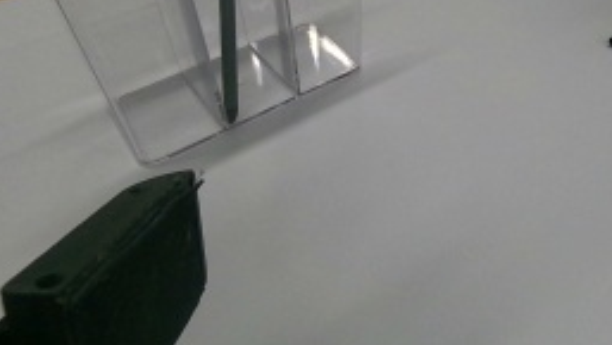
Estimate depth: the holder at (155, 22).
About 20.5 centimetres
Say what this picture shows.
A clear plastic container with dividers stands on a white surface with a thin dark green stick inside it, and a dark gripper part is in the foreground.
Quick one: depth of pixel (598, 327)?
About 17.7 centimetres
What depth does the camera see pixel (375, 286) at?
About 19.8 centimetres
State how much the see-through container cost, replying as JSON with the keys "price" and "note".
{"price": null, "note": "The price can't be told from the photo."}
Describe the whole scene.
A transparent divided container sits on a plain white surface near the top of the view, holding a slim dark green stick. A dark, blocky part, likely of the gripper, comes in from the lower left. The rest of the surface is mostly empty, apart from a tiny dark object at the right edge.
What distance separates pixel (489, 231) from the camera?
About 20.8 centimetres
